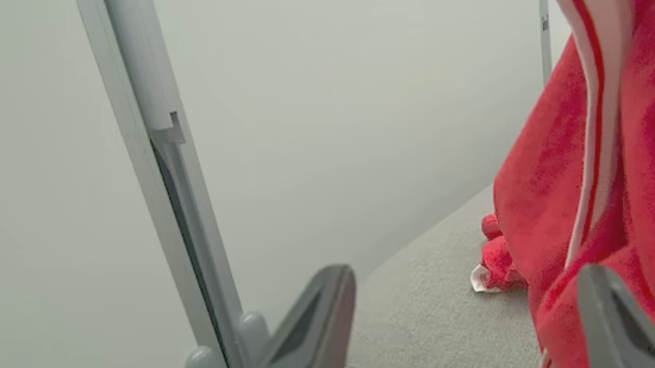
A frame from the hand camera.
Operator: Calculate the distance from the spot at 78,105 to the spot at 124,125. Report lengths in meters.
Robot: 0.047 m
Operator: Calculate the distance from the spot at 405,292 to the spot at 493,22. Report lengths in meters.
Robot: 0.900 m
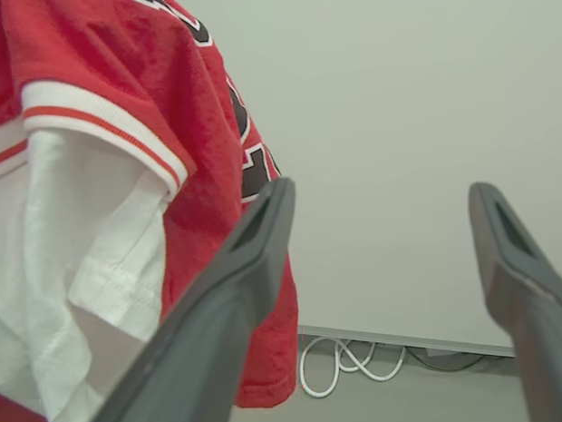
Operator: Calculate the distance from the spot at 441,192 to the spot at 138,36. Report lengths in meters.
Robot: 0.592 m
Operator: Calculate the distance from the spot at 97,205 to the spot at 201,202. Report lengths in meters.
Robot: 0.039 m
